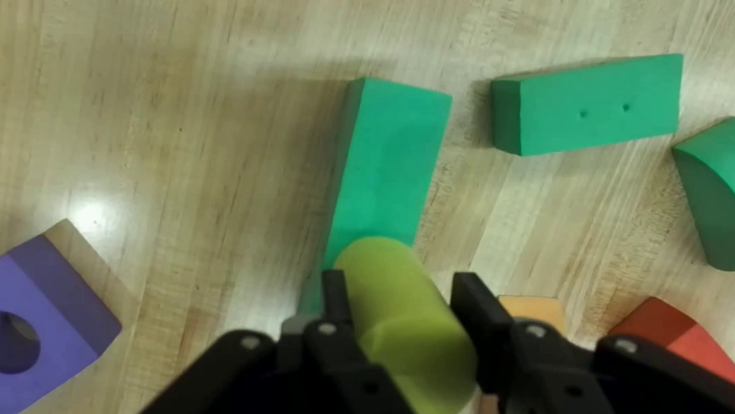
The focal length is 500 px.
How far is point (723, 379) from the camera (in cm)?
10.7
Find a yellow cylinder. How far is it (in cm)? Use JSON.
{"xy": [406, 344], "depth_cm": 14.4}
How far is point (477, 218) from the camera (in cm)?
29.6
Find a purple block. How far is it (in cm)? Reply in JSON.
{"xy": [56, 324], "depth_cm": 27.1}
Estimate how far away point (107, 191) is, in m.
0.295
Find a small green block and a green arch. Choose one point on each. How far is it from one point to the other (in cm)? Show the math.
Small green block: at (592, 102), depth ≈ 24.0 cm
Green arch: at (389, 165), depth ≈ 21.0 cm
Gap in the image plane ≈ 10.7 cm
Depth gap = 24.0 − 21.0 = 3.0 cm
Distance = √(gap in the image plane² + depth gap²) = √(10.7² + 3.0²) = 11.1 cm
